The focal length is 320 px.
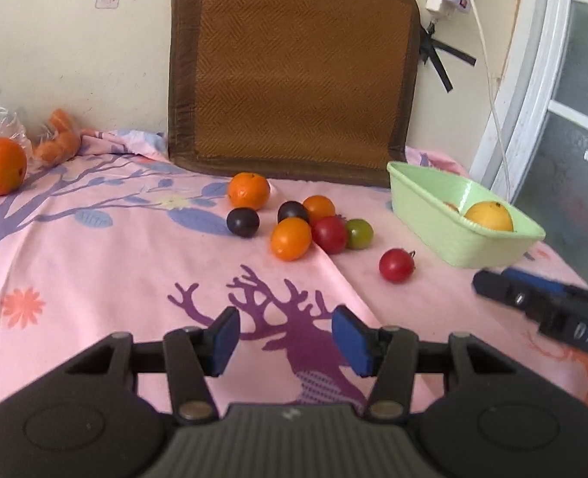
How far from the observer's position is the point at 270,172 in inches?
15.72

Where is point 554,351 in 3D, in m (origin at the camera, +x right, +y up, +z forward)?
(0.233, -0.100, 0.204)

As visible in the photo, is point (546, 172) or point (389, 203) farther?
point (546, 172)

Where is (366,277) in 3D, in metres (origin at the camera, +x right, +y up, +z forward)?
(0.056, -0.030, 0.244)

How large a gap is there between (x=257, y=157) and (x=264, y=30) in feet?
0.592

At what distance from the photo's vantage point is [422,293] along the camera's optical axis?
24.0 cm

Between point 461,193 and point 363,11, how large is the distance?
30.5cm

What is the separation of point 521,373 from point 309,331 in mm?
133

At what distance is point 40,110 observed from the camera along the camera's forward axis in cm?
32.2

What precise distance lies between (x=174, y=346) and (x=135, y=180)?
0.277m

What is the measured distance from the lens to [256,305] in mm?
194

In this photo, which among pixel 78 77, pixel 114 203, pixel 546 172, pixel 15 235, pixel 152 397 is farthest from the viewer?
pixel 546 172

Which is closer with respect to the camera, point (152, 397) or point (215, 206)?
point (152, 397)

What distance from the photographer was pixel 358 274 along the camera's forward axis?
24.4cm

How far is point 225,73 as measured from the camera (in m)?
0.388

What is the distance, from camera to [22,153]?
0.233 metres

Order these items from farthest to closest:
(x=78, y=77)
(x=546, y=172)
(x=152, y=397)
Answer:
(x=546, y=172)
(x=78, y=77)
(x=152, y=397)

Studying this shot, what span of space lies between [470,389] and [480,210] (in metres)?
0.304

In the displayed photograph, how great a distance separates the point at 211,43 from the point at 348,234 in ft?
1.026

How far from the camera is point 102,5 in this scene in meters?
0.281

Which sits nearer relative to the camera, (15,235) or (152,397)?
(152,397)

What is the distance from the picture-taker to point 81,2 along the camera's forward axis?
265 millimetres

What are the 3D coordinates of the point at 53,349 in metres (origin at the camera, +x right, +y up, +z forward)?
(-0.125, -0.057, 0.126)
